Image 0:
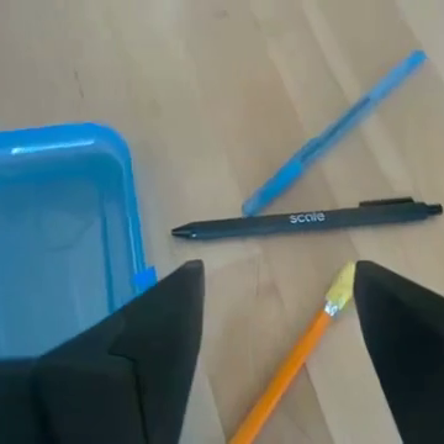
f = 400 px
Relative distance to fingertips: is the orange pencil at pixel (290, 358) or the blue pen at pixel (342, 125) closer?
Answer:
The orange pencil.
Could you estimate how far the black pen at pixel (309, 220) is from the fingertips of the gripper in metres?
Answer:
0.111 meters.
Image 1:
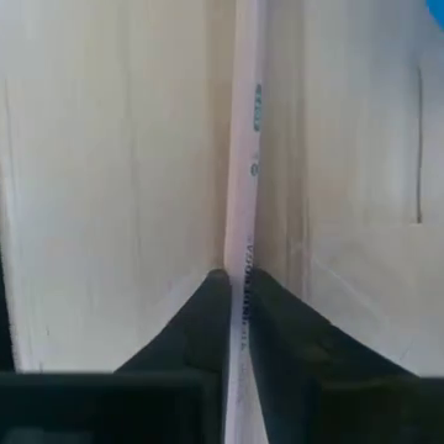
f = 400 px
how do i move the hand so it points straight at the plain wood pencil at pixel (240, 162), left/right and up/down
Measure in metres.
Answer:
0.002 meters to the left and 0.037 meters up.
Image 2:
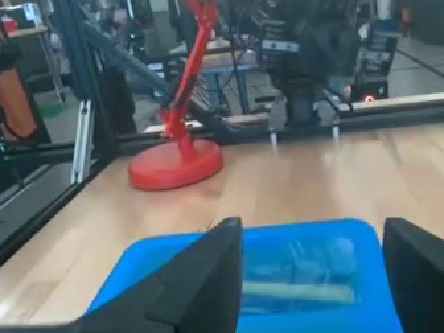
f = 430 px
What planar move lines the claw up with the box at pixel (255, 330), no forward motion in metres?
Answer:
0.026 meters to the left and 0.129 meters down.
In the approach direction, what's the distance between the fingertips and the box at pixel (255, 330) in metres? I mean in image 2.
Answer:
0.116 meters.
